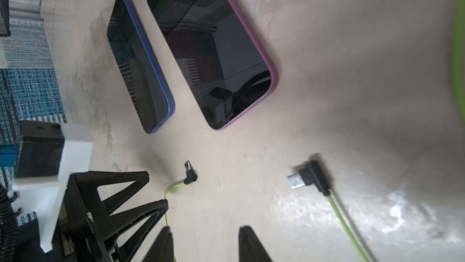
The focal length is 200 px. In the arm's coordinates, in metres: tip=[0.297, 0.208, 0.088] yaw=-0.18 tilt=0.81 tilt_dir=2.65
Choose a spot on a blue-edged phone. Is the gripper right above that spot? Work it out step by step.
Blue-edged phone: at (146, 83)
Spot straight below the gripper: (282, 181)
Offset right in the image ≈ -0.170 m
Offset up in the image ≈ 0.057 m
Image right, in the arm's axes = (cos(yaw), sin(yaw)) = (cos(-0.18), sin(-0.18)) = (0.984, -0.179)
Image up, in the arm's axes = (-sin(yaw), cos(yaw)) = (0.179, 0.984)
Move = offset right × image right + offset up × image up = -0.170 × (0.984, -0.179) + 0.057 × (0.179, 0.984) = (-0.157, 0.087) m
Goal = tip + move = (0.297, 0.208) + (-0.157, 0.087) = (0.140, 0.295) m
Distance to move = √((-0.157)² + 0.087²) = 0.179 m
Lined up (within 0.02 m)? 0.179 ≥ 0.02, so no
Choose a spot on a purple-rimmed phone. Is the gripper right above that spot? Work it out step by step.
Purple-rimmed phone: at (224, 62)
Spot straight below the gripper: (282, 181)
Offset right in the image ≈ -0.051 m
Offset up in the image ≈ 0.078 m
Image right, in the arm's axes = (cos(yaw), sin(yaw)) = (cos(-0.18), sin(-0.18)) = (0.984, -0.179)
Image up, in the arm's axes = (-sin(yaw), cos(yaw)) = (0.179, 0.984)
Move = offset right × image right + offset up × image up = -0.051 × (0.984, -0.179) + 0.078 × (0.179, 0.984) = (-0.036, 0.086) m
Goal = tip + move = (0.297, 0.208) + (-0.036, 0.086) = (0.261, 0.294) m
Distance to move = √((-0.036)² + 0.086²) = 0.093 m
Lined up (within 0.02 m)? 0.093 ≥ 0.02, so no
